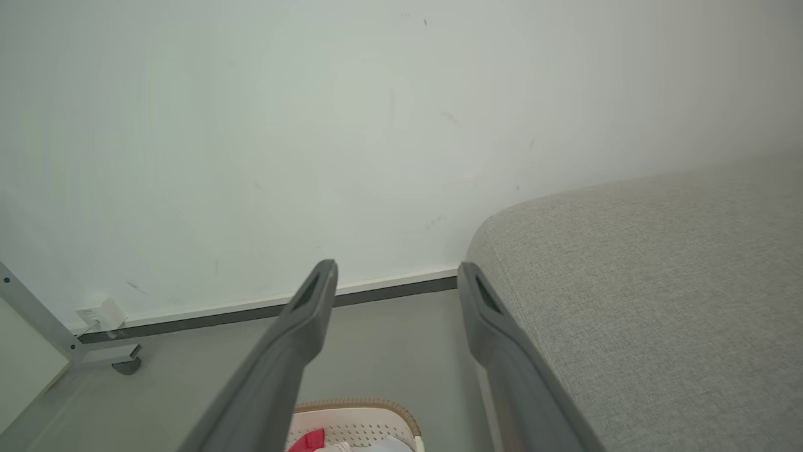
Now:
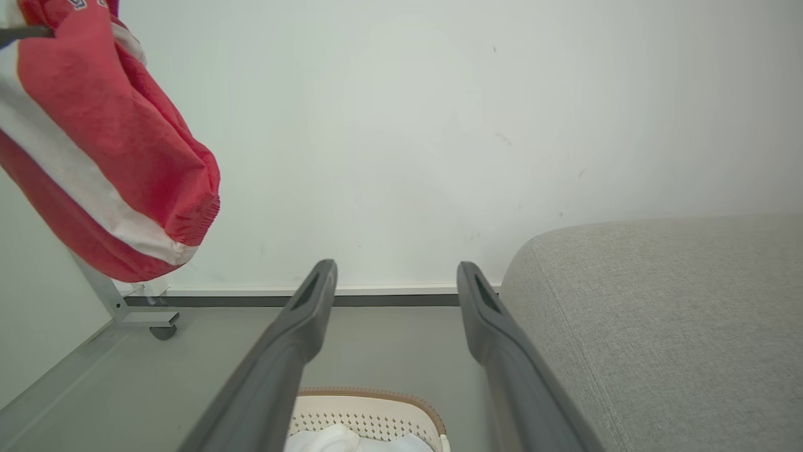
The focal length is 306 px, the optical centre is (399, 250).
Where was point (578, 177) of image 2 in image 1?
[529, 148]
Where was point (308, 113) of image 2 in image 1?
[237, 114]
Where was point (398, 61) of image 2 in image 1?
[323, 46]
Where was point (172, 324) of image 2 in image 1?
[134, 357]
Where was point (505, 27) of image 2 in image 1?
out of view
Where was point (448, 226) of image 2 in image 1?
[406, 215]
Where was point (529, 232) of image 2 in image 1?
[488, 210]
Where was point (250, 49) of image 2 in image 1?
[160, 52]
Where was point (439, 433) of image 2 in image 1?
[414, 435]
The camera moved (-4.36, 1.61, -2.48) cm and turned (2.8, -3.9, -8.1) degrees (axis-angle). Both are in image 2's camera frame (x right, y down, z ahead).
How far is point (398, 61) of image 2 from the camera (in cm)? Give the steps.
Same point in image 1: (323, 46)
Lens distortion: small
With the camera's turn undone = (323, 46) rotated by (-2.8, 3.9, 8.1) degrees = (374, 62)
Parallax in x = 374 - 398 = -24 px
Pixels from centre = 374 - 399 = -25 px
Depth = (focal length * move right - pixels from centre * move ahead) / parallax = (306 * (-4.36) - (-25) * (-2.48)) / (-24) = (-1334.16 - 62) / (-24) = -1396.16 / (-24) = 58.2 cm
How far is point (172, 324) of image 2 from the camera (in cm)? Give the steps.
Same point in image 1: (134, 357)
Lens distortion: too large to triangulate
Depth ~ 81.8 cm
